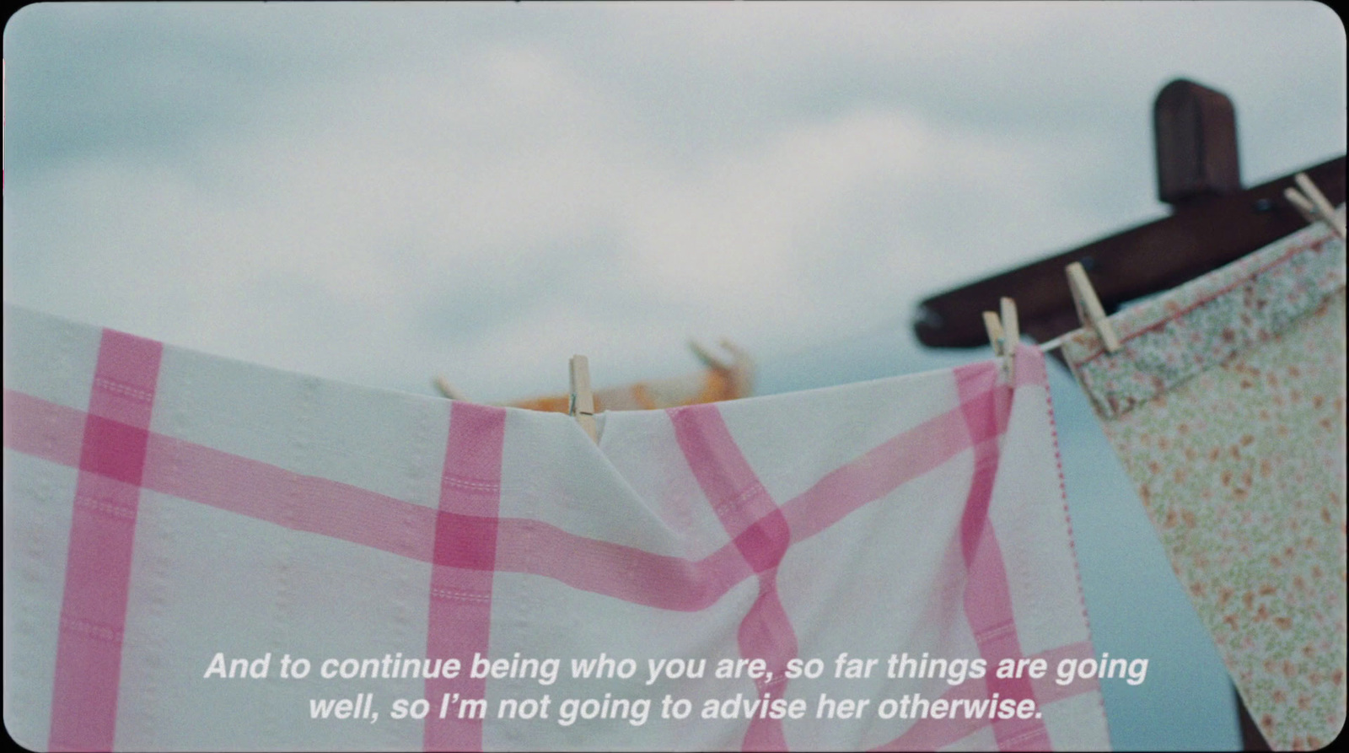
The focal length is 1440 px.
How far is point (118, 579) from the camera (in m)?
0.799
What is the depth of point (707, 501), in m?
0.941
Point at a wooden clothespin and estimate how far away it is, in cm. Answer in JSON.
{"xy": [1090, 307], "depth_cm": 104.0}
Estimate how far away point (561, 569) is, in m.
0.888
